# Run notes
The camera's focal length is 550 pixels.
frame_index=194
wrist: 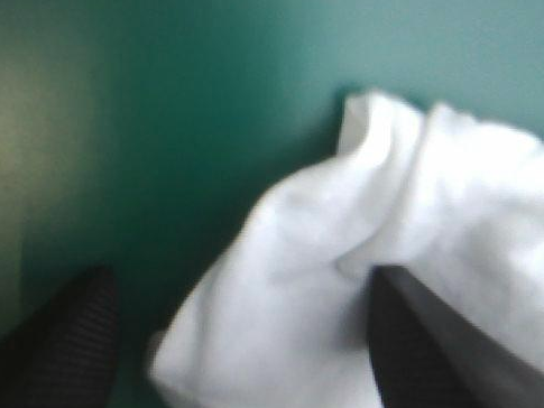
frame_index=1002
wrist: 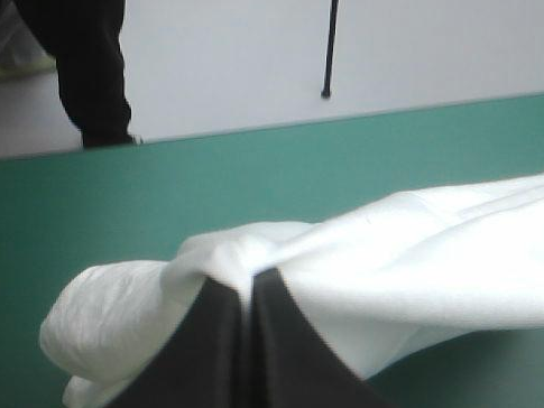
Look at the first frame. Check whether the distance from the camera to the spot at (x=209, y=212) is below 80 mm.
no
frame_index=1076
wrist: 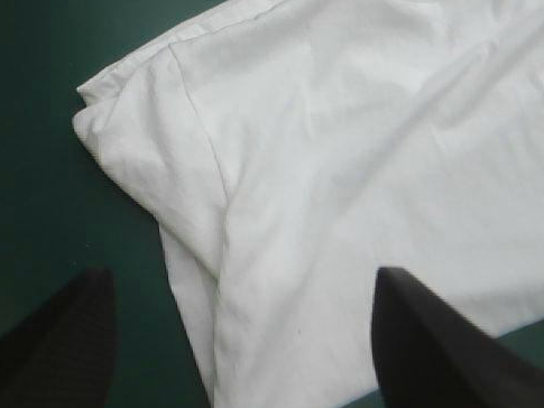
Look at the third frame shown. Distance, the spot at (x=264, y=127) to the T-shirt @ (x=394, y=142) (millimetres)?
approx 95 mm
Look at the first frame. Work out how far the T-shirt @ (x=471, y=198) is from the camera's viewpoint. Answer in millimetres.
Maybe 119 mm.
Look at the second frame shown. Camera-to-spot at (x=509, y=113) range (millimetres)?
Depth: 673 mm.
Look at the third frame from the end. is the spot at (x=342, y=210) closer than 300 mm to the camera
yes
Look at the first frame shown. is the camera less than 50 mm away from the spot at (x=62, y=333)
no
